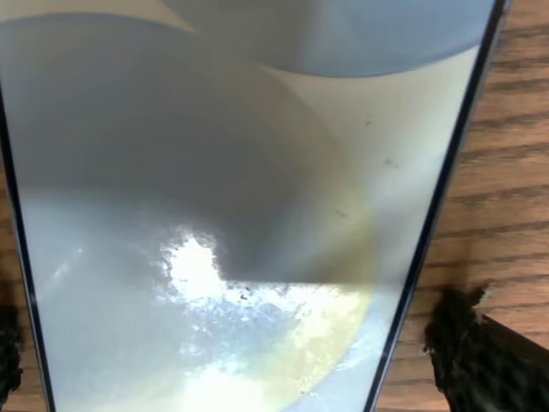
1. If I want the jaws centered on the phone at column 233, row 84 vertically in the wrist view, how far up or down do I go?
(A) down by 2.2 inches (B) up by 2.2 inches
(B)
